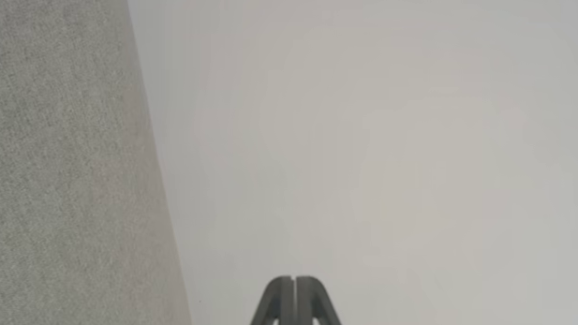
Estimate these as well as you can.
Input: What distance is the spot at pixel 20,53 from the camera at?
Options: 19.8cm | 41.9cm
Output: 19.8cm
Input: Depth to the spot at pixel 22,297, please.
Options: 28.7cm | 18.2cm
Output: 18.2cm
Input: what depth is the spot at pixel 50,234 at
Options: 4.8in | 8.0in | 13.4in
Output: 8.0in
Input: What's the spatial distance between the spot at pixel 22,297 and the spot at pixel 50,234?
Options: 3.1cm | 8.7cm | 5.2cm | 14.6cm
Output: 3.1cm
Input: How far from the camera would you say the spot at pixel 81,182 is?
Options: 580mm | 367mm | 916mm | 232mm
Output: 232mm
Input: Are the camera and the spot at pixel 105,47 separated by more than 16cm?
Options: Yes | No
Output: Yes
